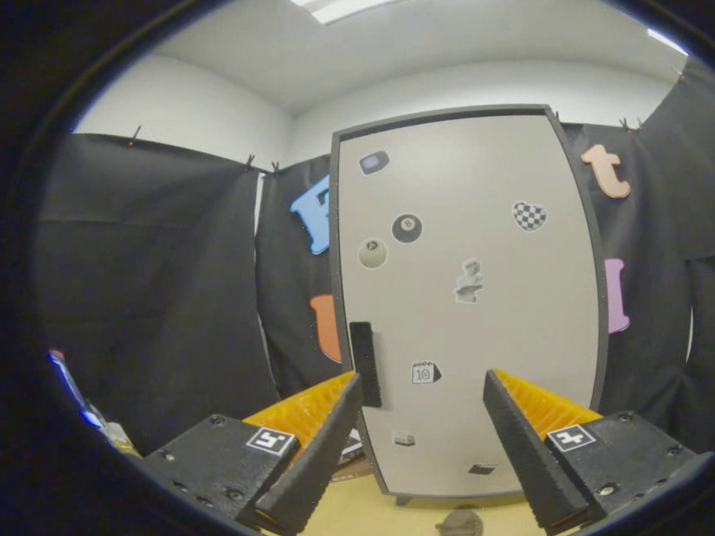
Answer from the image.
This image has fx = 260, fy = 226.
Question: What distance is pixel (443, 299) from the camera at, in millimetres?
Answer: 300 millimetres

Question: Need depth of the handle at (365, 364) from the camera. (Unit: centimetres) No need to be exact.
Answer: 33 centimetres

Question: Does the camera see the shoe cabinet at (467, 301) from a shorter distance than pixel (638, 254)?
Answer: yes

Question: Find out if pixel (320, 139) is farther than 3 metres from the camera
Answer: no

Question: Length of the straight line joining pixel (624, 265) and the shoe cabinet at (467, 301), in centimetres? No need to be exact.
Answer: 79 centimetres

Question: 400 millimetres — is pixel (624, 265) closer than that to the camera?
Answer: no

